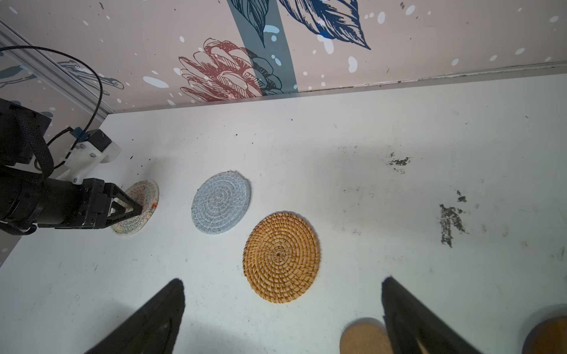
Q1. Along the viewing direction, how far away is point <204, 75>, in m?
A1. 0.465 m, roughly.

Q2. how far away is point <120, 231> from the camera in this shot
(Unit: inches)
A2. Looks like 14.8 in.

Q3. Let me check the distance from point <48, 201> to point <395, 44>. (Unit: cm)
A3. About 55.0 cm.

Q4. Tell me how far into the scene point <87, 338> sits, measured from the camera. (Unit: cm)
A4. Roughly 29.8 cm.

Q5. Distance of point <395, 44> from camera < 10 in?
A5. No

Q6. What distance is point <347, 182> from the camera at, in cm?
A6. 29.3 cm, roughly.

